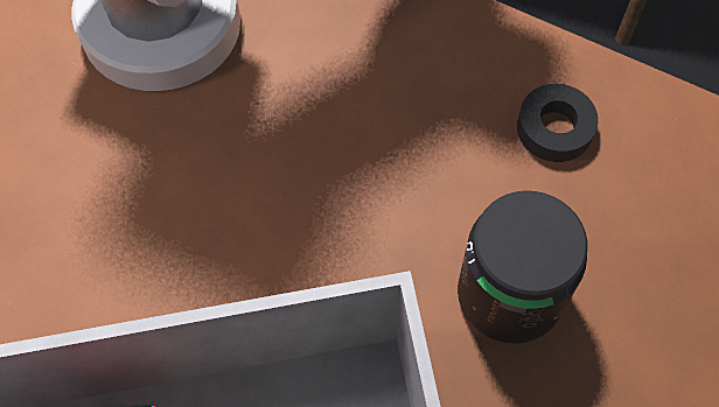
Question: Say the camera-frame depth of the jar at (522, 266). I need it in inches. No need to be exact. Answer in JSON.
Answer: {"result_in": 24}

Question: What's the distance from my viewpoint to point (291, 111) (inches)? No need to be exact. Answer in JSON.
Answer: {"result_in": 31}

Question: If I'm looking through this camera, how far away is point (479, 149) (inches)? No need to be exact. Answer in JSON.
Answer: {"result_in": 30}

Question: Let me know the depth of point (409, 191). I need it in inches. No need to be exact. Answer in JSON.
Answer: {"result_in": 30}

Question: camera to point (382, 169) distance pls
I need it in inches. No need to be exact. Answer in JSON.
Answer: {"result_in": 30}

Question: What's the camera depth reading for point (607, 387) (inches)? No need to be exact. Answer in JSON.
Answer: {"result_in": 27}

